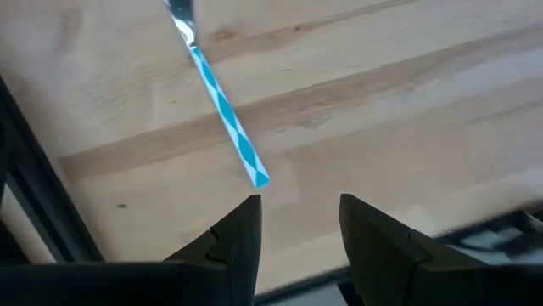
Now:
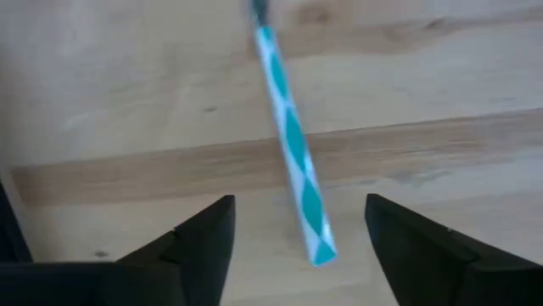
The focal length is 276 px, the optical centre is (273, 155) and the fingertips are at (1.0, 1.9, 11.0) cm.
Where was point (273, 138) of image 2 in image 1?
[214, 113]
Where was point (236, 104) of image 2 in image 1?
[187, 96]
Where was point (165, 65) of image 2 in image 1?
[138, 79]
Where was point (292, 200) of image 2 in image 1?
[235, 150]
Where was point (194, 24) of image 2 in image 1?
[152, 52]
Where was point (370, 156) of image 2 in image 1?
[278, 115]
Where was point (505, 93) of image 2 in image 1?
[352, 62]
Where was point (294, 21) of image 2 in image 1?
[212, 41]
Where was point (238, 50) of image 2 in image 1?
[182, 63]
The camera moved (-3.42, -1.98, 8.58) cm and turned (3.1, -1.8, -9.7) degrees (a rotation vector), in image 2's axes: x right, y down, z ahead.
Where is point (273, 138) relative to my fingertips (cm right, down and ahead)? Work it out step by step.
Same point in image 1: (214, 113)
Lens distortion: small
With the camera's turn undone = (214, 113) rotated by (-3.1, 1.8, 9.7) degrees = (230, 120)
Disparity in x = 230 - 273 = -43 px
Pixels from centre = 230 - 273 = -43 px
Depth = (focal length × move right - pixels from centre × move ahead) / disparity = (276 × (-3.42) - (-43) × 8.58) / (-43) = (-943.92 - (-368.94)) / (-43) = -574.98 / (-43) = 13.4 cm
Right of the camera = (x - centre x) × depth / focal length = (273 - 273) × 13.4 / 276 = 0.0 cm
Down from the camera = (y - centre y) × depth / focal length = (138 - 155) × 13.4 / 276 = -0.8 cm
Offset = (right, down, depth) - fingertips = (0.0, -0.8, 13.4) - (1.0, 1.9, 11.0) = (-1.0, -2.7, 2.4) cm
Would closing now pinch that exact spot? no
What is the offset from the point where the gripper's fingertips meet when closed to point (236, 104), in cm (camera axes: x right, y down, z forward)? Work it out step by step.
Same point in image 1: (187, 96)
Lens distortion: small
With the camera's turn undone = (187, 96) rotated by (-3.1, 1.8, 9.7) degrees = (207, 99)
Disparity in x = 207 - 236 = -29 px
Pixels from centre = 207 - 273 = -66 px
Depth = (focal length × move right - pixels from centre × move ahead) / disparity = (276 × (-3.42) - (-66) × 8.58) / (-29) = (-943.92 - (-566.28)) / (-29) = -377.64 / (-29) = 13.0 cm
Right of the camera = (x - centre x) × depth / focal length = (236 - 273) × 13.0 / 276 = -1.7 cm
Down from the camera = (y - centre y) × depth / focal length = (104 - 155) × 13.0 / 276 = -2.4 cm
Offset = (right, down, depth) - fingertips = (-1.7, -2.4, 13.0) - (1.0, 1.9, 11.0) = (-2.7, -4.3, 2.0) cm
Would closing now pinch that exact spot? no
